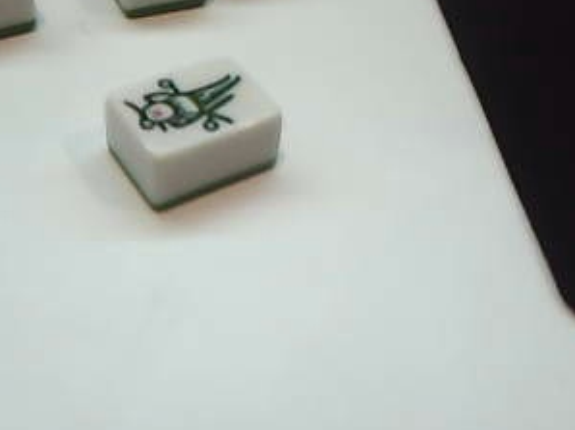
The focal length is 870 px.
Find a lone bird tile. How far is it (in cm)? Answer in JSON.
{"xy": [193, 132], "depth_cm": 24.4}
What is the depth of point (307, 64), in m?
0.31
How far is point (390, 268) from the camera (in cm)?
24.2
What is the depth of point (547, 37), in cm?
32.6
